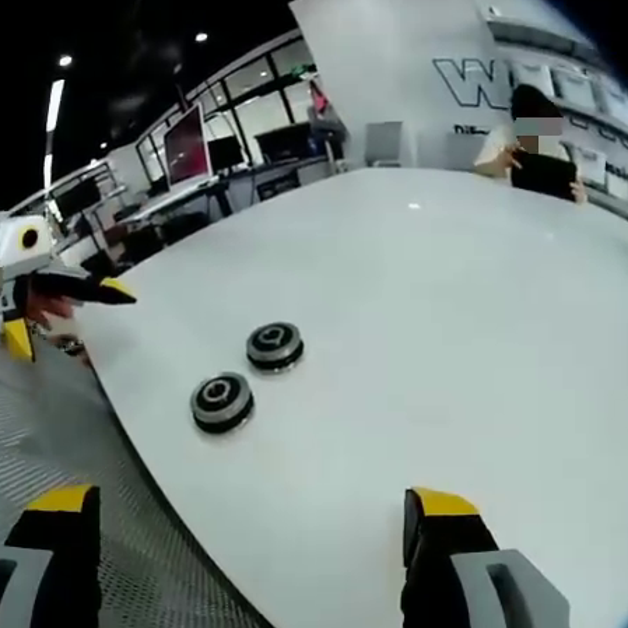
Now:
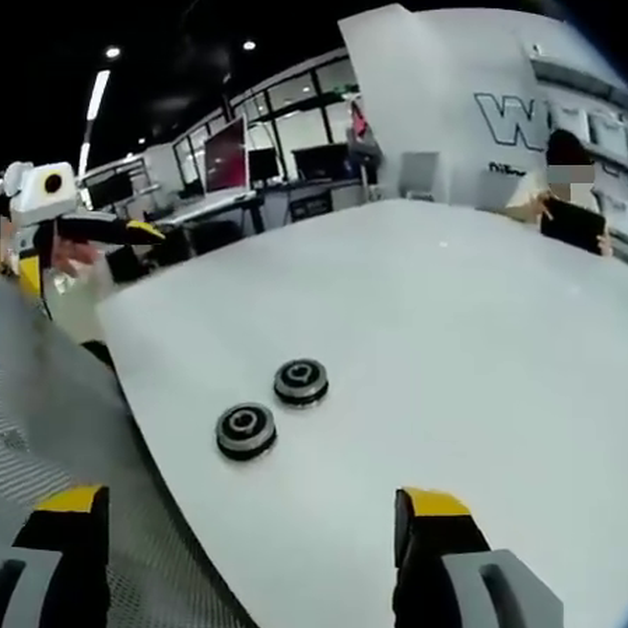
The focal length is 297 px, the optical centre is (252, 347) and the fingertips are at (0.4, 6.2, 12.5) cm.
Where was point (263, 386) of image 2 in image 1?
[236, 357]
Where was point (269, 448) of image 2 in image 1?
[246, 417]
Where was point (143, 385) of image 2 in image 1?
[120, 375]
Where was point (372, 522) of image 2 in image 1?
[362, 496]
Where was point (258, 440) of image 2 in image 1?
[233, 409]
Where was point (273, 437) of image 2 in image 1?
[249, 404]
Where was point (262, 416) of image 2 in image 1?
[235, 383]
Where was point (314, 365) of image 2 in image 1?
[286, 327]
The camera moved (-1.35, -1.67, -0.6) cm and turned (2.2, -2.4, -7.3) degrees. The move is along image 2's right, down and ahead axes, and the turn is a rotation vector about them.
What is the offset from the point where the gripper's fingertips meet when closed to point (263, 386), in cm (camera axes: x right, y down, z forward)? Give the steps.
Same point in image 1: (236, 357)
Lens distortion: small
Without the rotation = (236, 357) rotated by (-2.2, 2.4, 7.3) degrees = (247, 367)
Disparity in y = 367 - 386 = -19 px
Pixels from centre = 367 - 347 = 20 px
Depth = (focal length · move down - pixels from centre · move ahead) / disparity = (297 · (-1.67) - 20 · (-0.6)) / (-19) = (-495.99 - (-12)) / (-19) = -483.99 / (-19) = 25.5 cm
Right of the camera = (x - centre x) · depth / focal length = (263 - 252) · 25.5 / 297 = 0.9 cm
Down from the camera = (y - centre y) · depth / focal length = (386 - 347) · 25.5 / 297 = 3.3 cm
Offset = (right, down, depth) - fingertips = (0.9, 3.3, 25.5) - (0.4, 6.2, 12.5) = (0.5, -2.9, 13.0) cm
Would closing now pinch that exact spot? no
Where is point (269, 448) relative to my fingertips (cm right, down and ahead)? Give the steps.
Same point in image 1: (246, 417)
Lens distortion: small
Without the rotation = (246, 417) rotated by (-2.2, 2.4, 7.3) degrees = (249, 429)
Disparity in x = 249 - 269 = -20 px
Pixels from centre = 249 - 252 = -3 px
Depth = (focal length · move right - pixels from centre · move ahead) / disparity = (297 · (-1.35) - (-3) · (-0.6)) / (-20) = (-400.95 - 1.8) / (-20) = -402.75 / (-20) = 20.1 cm
Right of the camera ≈ 1.2 cm
Down from the camera ≈ 7.1 cm
Offset = (right, down, depth) - fingertips = (1.2, 7.1, 20.1) - (0.4, 6.2, 12.5) = (0.8, 0.9, 7.6) cm
Would closing now pinch that exact spot? no
